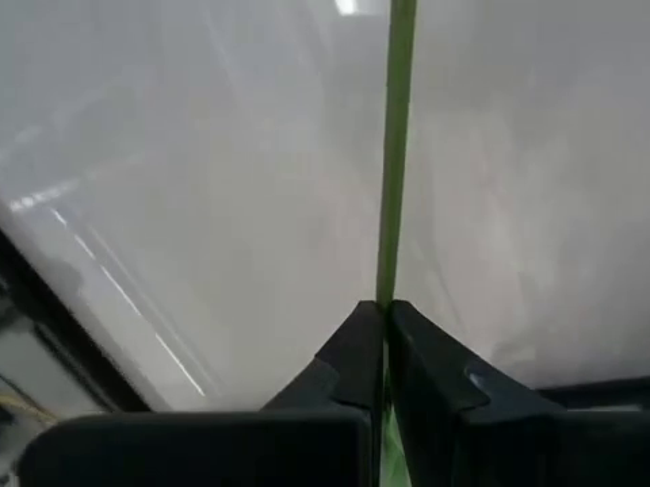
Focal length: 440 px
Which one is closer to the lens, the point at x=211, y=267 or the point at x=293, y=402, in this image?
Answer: The point at x=293, y=402
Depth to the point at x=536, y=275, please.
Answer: 21 centimeters
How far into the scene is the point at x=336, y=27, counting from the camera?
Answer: 18 centimeters
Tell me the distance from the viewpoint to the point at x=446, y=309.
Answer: 24 centimeters
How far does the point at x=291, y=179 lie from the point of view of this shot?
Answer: 22 centimeters
